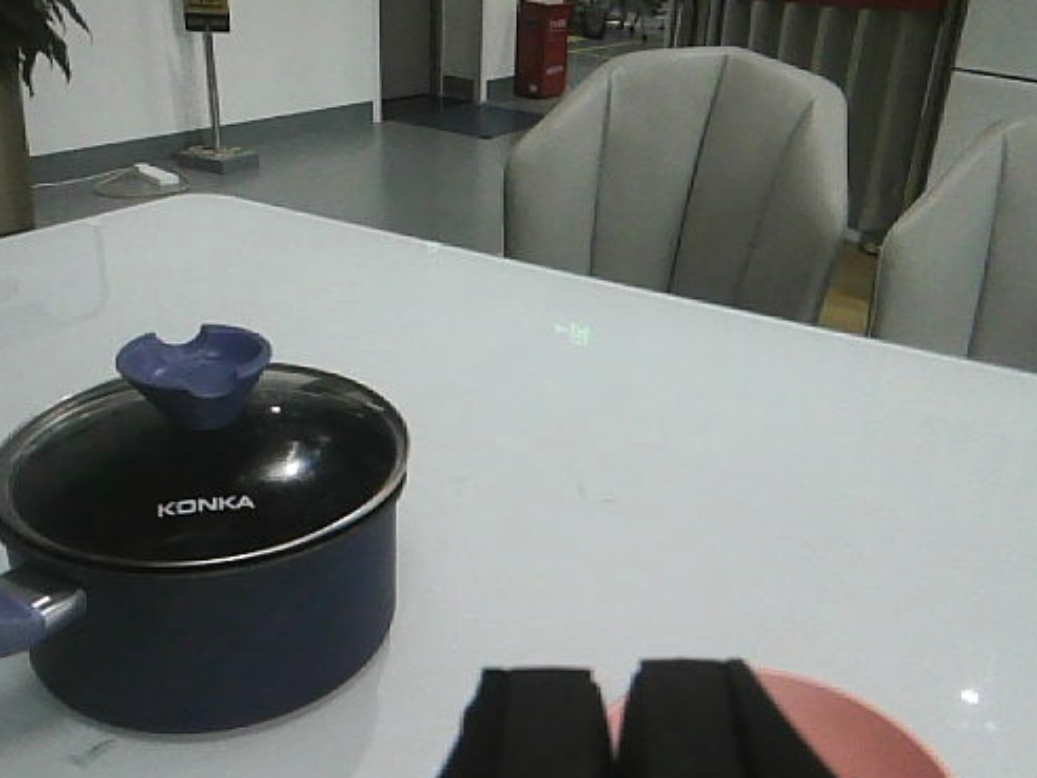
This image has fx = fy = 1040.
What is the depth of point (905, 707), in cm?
49.0
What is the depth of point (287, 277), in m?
0.948
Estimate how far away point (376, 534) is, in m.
0.442
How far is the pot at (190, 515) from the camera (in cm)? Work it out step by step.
Physical size ~ 17.0 cm
Edges: (110, 724), (262, 340)
Size in pixels = sqrt((262 - 110)**2 + (724 - 340)**2) = 413 px
Depth = focal length * physical size / size in pixels = 1040 * 17.0 / 413 = 42.8 cm
